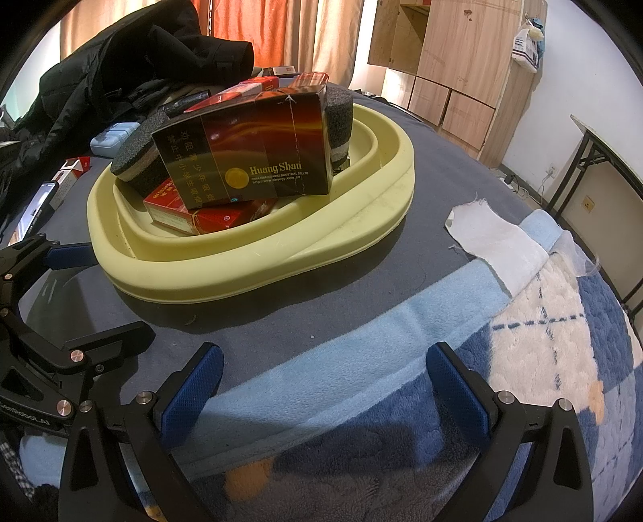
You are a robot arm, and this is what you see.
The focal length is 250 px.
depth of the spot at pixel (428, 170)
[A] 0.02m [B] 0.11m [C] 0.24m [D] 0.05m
C
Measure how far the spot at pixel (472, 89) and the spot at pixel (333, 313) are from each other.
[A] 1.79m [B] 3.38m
A
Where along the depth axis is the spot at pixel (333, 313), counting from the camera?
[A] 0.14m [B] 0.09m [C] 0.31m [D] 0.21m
A
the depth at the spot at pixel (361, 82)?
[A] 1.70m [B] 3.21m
A
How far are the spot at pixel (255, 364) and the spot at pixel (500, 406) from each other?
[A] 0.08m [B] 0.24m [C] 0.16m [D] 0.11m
D
